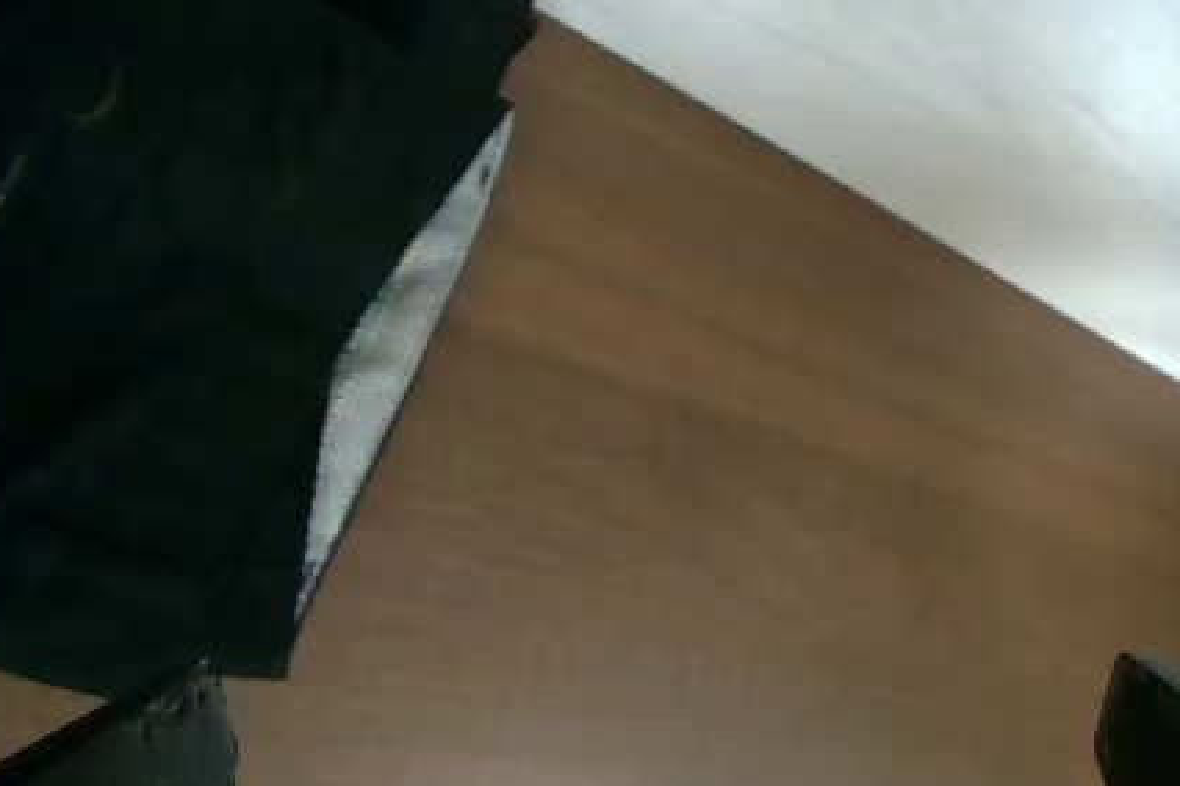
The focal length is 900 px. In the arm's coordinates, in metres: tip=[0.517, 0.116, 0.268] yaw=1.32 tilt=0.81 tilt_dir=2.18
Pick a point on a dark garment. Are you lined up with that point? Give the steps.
Dark garment: at (145, 101)
Spot straight below the gripper: (243, 561)
Gap right in the picture ≈ -0.041 m
Gap up in the picture ≈ 0.147 m
Picture right, in the arm's axes = (cos(yaw), sin(yaw)) = (cos(1.32), sin(1.32)) = (0.248, 0.969)
Picture up, in the arm's axes = (-sin(yaw), cos(yaw)) = (-0.969, 0.248)
Move = gap right * picture right + gap up * picture up = -0.041 * (0.248, 0.969) + 0.147 * (-0.969, 0.248) = (-0.153, -0.003) m
Target = tip + move = (0.517, 0.116) + (-0.153, -0.003) = (0.364, 0.113) m
Length of the move = sqrt((-0.153)^2 + (-0.003)^2) = 0.153 m
Lined up (within 0.02 m)? 0.153 >= 0.02, so no
